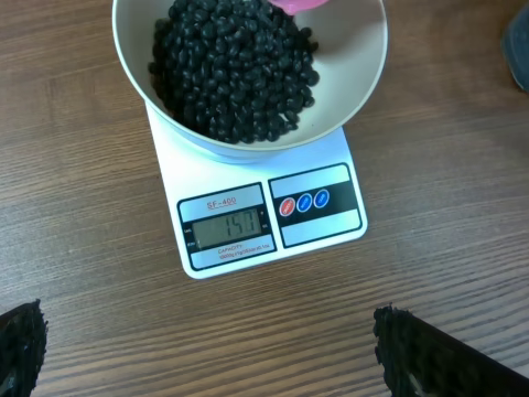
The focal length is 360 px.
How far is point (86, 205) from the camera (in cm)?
29.0
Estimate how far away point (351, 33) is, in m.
0.248
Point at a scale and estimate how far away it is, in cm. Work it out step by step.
Location: (268, 210)
Edges: (167, 195), (349, 152)
Apparent span = sqrt((349 - 167)**2 + (195 - 152)**2) = 187 px
Real span ~ 15.0 cm
Depth = focal length * real span / apparent span = 360 * 15.0 / 187 = 28.9 cm
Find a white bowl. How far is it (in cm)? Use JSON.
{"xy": [346, 22], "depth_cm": 25.2}
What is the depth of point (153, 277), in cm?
28.4
